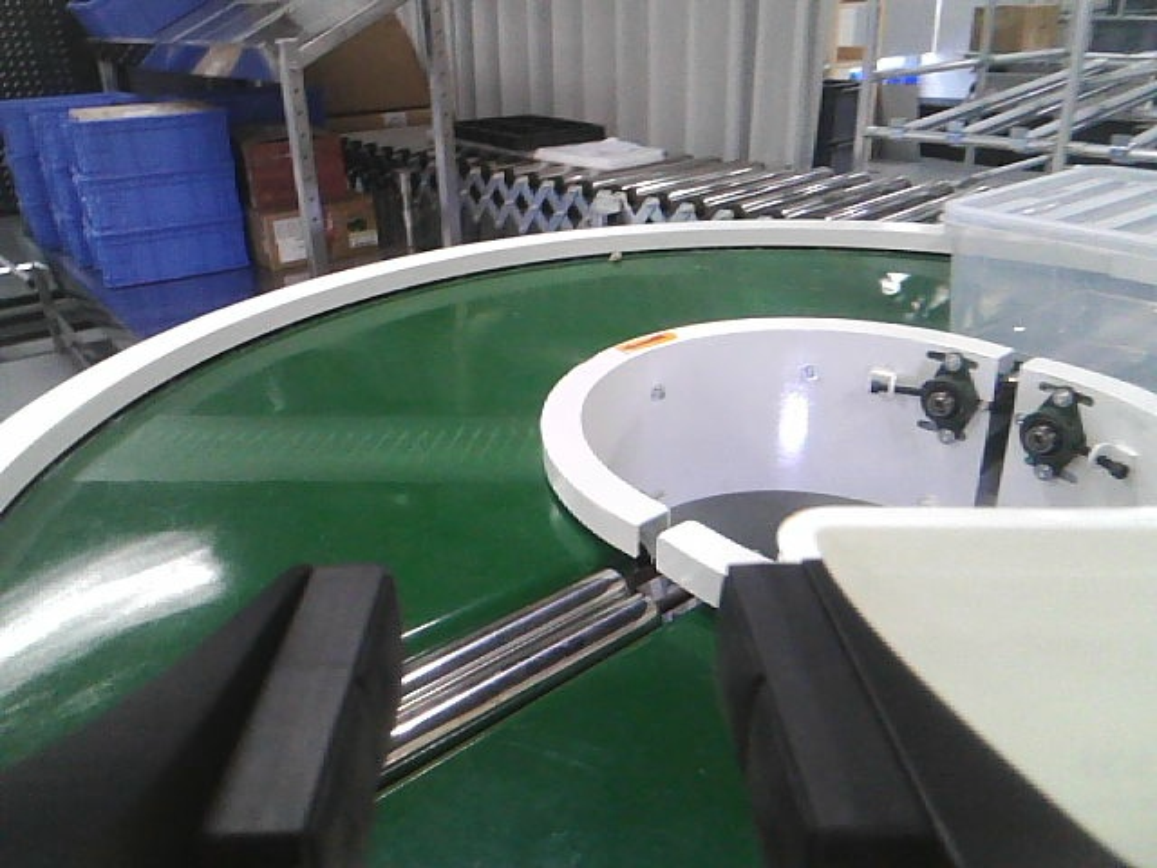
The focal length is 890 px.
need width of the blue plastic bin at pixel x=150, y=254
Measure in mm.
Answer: 158 millimetres.
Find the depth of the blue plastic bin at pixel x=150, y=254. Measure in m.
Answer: 2.922 metres.
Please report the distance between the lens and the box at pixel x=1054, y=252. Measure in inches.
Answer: 40.0 inches.
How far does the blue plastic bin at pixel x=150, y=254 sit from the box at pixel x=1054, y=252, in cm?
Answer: 269.1 centimetres.
